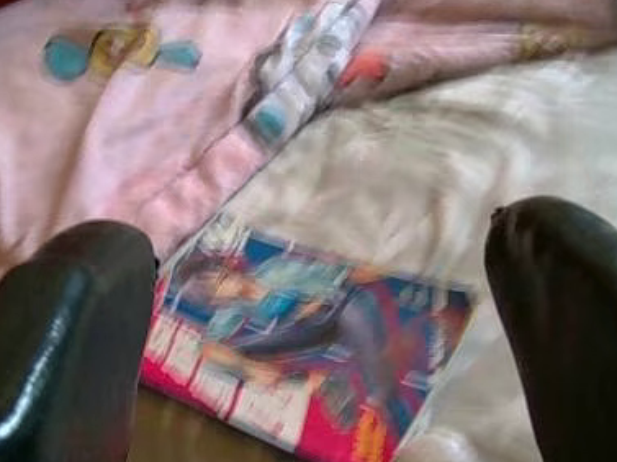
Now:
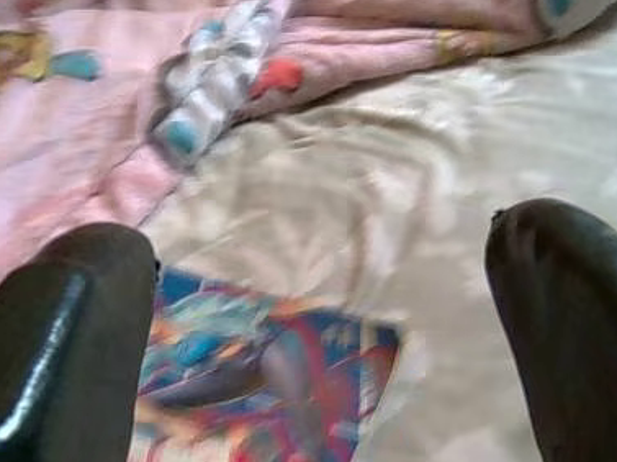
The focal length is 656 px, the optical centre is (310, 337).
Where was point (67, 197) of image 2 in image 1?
[167, 169]
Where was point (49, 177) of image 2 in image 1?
[152, 152]
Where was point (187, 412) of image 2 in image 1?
[269, 358]
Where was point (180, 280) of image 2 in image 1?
[266, 246]
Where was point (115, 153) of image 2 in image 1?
[212, 132]
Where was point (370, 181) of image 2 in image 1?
[449, 164]
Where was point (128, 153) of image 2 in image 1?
[223, 132]
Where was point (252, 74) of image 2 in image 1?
[341, 66]
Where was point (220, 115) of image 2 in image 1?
[308, 102]
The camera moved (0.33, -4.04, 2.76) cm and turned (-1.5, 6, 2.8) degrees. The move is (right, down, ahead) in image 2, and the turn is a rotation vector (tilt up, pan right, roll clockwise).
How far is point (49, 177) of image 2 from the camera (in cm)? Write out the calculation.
In image 1: (152, 152)
Lens distortion: small
Corrected for the turn = (152, 152) rotated by (1.5, -6, -2.8) degrees = (66, 137)
Disparity in y = 137 - 177 = -40 px
Pixels from centre = 137 - 337 = -200 px
Depth = (focal length × move down - pixels from centre × move ahead) / disparity = (656 × (-4.04) - (-200) × 2.76) / (-40) = (-2650.24 - (-552)) / (-40) = -2098.24 / (-40) = 52.5 cm
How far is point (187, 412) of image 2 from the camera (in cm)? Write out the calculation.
In image 1: (269, 358)
Lens distortion: small
Corrected for the turn = (269, 358) rotated by (1.5, -6, -2.8) degrees = (200, 345)
Disparity in y = 345 - 412 = -67 px
Pixels from centre = 345 - 337 = 8 px
Depth = (focal length × move down - pixels from centre × move ahead) / disparity = (656 × (-4.04) - 8 × 2.76) / (-67) = (-2650.24 - 22.08) / (-67) = -2672.32 / (-67) = 39.9 cm
